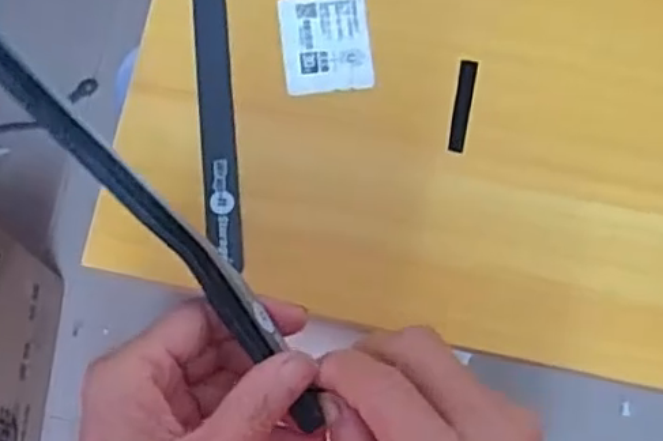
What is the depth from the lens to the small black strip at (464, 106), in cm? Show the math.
Opposite edges: (469, 60), (455, 154)
Actual span across the view ≈ 5.3 cm
Span in the image = √((469 - 455)² + (154 - 60)²) = 95 px
Focal length ≈ 780 px
Depth = focal length · actual span / span in the image = 780 · 5.3 / 95 = 43.5 cm
